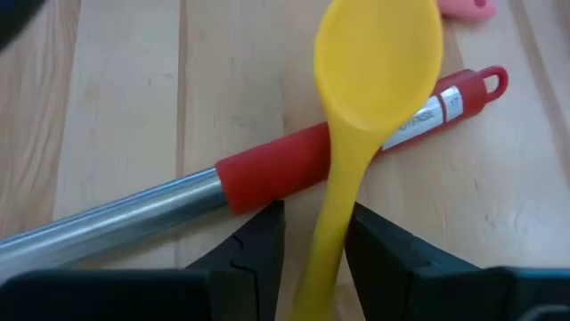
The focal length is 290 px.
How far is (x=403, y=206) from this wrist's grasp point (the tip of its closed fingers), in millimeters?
35

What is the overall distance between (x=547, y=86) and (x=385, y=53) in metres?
0.10

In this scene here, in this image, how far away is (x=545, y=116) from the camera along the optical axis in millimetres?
129

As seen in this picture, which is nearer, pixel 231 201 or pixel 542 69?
pixel 231 201

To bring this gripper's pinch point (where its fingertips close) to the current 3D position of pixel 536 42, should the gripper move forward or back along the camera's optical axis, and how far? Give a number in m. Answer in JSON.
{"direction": "forward", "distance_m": 0.030}

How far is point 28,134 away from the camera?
4.15 inches

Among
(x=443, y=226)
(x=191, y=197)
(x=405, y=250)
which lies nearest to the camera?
(x=405, y=250)

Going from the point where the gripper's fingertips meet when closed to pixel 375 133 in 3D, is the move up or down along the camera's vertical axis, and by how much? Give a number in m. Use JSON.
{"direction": "up", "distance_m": 0.028}

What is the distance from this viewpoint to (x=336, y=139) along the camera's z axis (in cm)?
8.7

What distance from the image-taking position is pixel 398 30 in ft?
0.28

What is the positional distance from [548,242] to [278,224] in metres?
0.11

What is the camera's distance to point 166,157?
108mm

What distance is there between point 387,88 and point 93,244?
0.331 ft

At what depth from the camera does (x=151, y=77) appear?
116mm

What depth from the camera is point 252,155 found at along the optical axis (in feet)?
0.32

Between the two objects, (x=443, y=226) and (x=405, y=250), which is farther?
(x=443, y=226)

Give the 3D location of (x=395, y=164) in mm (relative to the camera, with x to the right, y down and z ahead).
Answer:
(44, 0, 116)

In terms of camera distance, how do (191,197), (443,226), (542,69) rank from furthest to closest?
(542,69) > (443,226) > (191,197)

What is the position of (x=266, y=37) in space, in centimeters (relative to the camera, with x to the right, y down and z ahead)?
(-0.9, -5.5, 12.6)

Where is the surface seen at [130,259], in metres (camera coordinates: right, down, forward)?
(-0.053, 0.032, 0.098)

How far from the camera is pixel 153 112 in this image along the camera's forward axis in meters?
0.11

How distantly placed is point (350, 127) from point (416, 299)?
0.05 metres

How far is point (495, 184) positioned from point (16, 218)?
0.591 feet

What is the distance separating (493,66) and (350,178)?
90 millimetres

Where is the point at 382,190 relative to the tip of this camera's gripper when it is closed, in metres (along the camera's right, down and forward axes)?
(0.027, -0.009, 0.003)

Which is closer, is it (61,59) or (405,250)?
(405,250)

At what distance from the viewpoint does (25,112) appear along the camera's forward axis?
108 millimetres
